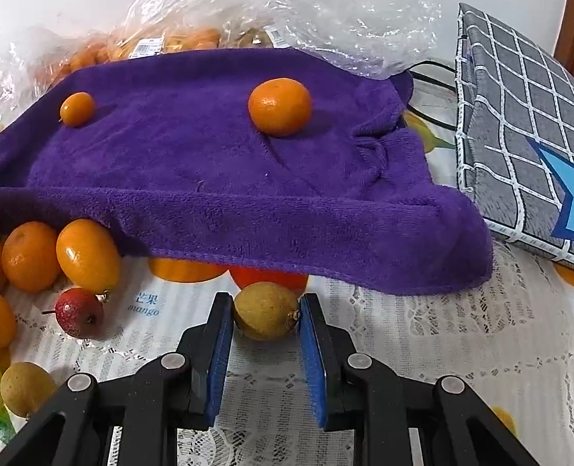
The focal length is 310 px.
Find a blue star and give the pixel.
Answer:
[562, 162]

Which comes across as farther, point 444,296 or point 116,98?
point 116,98

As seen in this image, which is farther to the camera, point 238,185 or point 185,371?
point 238,185

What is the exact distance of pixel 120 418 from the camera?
62mm

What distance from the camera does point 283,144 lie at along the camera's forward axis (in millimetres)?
200

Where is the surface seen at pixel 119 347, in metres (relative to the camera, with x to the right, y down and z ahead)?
(-0.074, 0.052, 0.117)

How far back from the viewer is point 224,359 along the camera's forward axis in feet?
0.30

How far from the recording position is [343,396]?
0.234 feet

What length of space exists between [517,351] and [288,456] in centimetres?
11.5

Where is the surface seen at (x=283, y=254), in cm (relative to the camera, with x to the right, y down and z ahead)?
(-0.2, 0.9, 13.7)

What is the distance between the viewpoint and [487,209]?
5.71 inches

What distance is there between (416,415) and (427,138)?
21.7 cm

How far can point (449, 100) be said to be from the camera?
0.872 ft

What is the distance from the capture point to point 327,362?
0.263ft

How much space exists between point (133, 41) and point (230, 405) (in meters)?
0.44

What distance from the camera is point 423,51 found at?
213mm

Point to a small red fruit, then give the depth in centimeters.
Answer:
(78,311), 10.7 centimeters

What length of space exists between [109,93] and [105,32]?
234mm

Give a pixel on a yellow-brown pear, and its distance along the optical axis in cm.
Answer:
(265, 310), 11.0 cm

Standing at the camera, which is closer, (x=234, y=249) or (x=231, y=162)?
(x=234, y=249)
